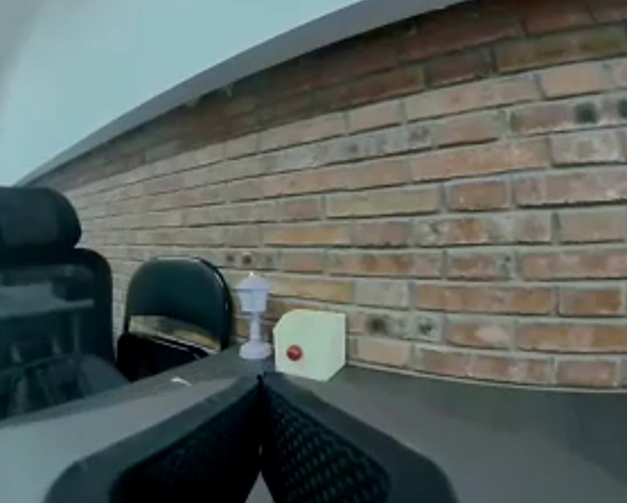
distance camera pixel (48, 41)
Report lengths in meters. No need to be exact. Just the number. 1.46
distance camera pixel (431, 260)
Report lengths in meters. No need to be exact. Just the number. 0.62
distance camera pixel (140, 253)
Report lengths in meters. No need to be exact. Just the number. 1.13
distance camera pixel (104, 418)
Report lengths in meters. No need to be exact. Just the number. 0.46
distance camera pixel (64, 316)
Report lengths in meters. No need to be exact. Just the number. 0.63
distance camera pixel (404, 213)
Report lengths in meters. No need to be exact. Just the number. 0.64
